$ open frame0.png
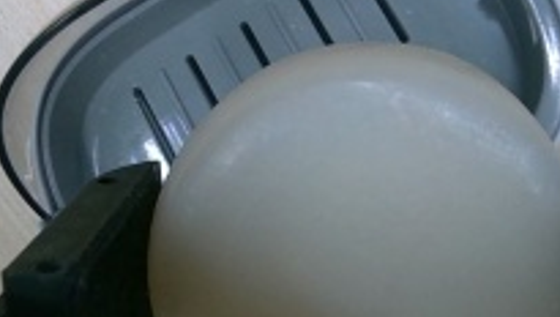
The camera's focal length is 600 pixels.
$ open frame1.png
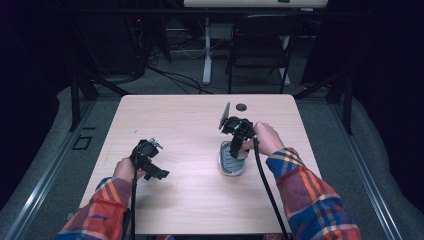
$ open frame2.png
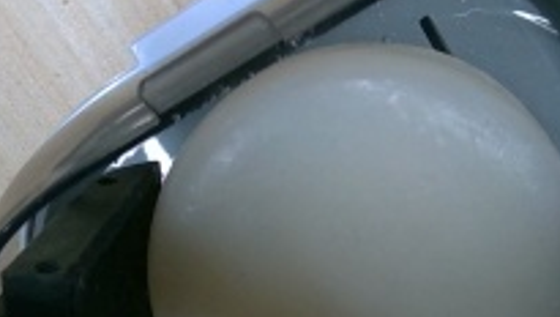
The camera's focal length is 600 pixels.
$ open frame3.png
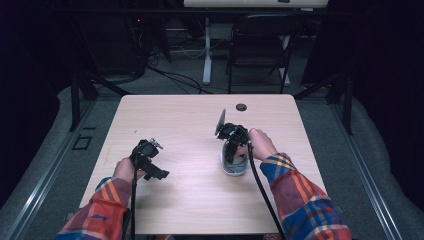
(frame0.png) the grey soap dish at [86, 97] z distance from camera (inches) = 7.1
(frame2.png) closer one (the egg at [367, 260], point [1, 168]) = egg at [367, 260]
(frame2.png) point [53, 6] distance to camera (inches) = 5.8
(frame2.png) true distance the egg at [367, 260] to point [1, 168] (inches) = 4.6
